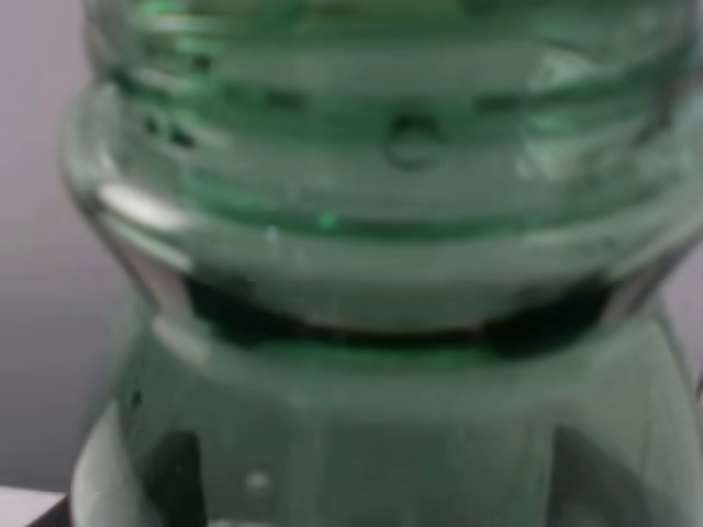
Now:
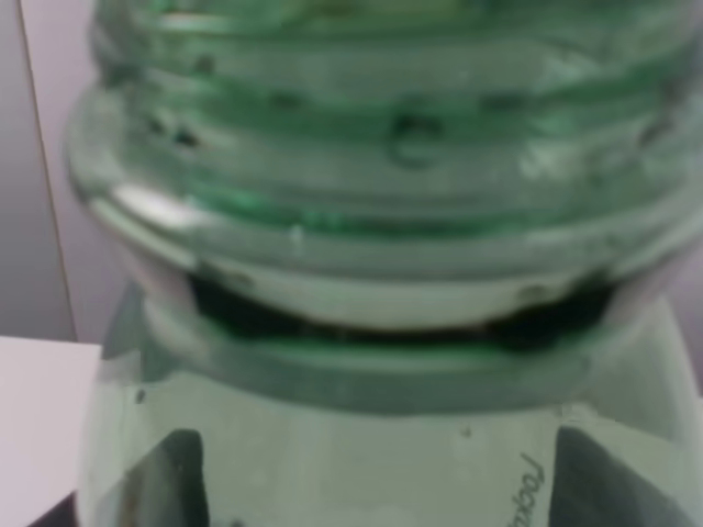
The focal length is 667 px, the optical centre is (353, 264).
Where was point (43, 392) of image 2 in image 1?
out of view
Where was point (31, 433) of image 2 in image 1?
out of view
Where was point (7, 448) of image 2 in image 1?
out of view
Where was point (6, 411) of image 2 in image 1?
out of view
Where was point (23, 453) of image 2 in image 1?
out of view
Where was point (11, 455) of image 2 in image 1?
out of view
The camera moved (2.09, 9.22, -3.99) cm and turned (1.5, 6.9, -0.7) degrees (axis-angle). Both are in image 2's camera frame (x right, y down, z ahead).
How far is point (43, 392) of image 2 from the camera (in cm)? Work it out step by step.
Same point in image 1: out of view, so can't triangulate
Depth ~ 38.4 cm
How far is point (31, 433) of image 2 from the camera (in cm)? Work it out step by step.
Same point in image 1: out of view, so can't triangulate
Depth ~ 36.1 cm
